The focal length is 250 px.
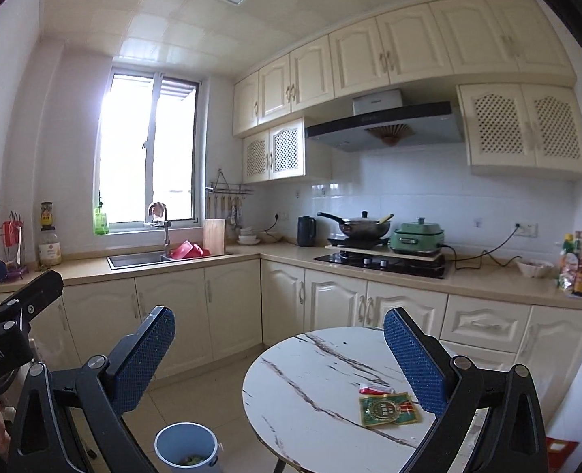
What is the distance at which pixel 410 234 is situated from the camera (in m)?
1.142

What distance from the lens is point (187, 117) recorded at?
2.043 metres

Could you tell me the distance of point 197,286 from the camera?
4.693 ft

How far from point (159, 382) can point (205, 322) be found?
536 millimetres

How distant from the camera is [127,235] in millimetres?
1583

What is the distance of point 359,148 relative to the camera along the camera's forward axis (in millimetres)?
1719

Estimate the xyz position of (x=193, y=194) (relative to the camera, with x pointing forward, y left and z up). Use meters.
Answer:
(2.117, 0.870, 0.382)

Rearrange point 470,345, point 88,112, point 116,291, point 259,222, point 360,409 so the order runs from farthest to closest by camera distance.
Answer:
point 259,222 → point 88,112 → point 116,291 → point 470,345 → point 360,409

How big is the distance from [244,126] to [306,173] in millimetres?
817

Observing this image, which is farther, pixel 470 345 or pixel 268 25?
pixel 268 25

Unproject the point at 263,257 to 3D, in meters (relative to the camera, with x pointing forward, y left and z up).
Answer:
(1.765, 0.196, -0.152)

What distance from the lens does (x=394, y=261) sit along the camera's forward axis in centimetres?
130.3

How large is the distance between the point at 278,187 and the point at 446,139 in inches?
63.62

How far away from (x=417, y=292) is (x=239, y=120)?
204.6 centimetres

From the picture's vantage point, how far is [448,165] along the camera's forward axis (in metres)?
1.339

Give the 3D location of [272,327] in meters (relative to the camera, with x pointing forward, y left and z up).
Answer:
(1.764, 0.128, -0.670)

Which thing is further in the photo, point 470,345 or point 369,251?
point 369,251

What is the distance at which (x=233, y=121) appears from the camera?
220.3cm

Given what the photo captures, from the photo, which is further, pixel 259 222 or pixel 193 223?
pixel 259 222

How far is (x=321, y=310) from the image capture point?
1.431m

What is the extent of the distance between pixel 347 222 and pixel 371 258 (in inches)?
10.00

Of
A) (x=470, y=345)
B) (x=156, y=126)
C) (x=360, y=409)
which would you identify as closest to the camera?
(x=360, y=409)

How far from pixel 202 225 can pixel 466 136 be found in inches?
80.69
